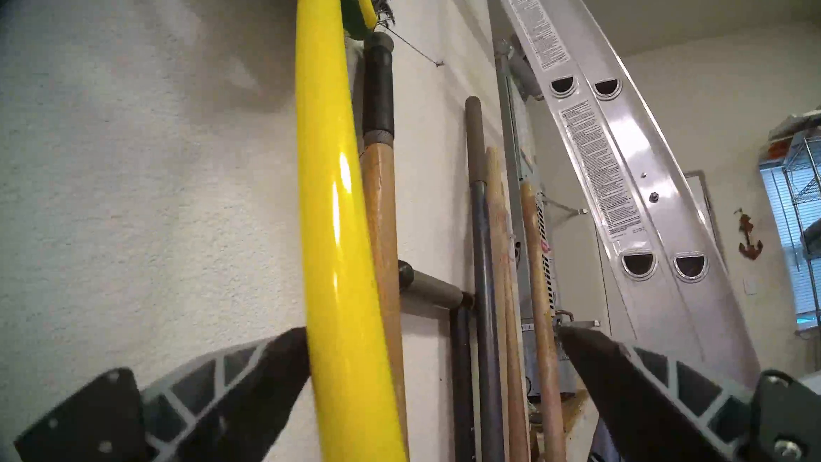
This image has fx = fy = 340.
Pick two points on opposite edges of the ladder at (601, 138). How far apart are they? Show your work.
Real span ≈ 13.6 cm
Endpoints: (568, 153), (652, 116)
Span in pixels = √((652 - 568)² + (153 - 116)²) = 92 px
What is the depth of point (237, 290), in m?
0.24
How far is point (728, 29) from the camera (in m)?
2.44
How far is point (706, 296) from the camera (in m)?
0.39
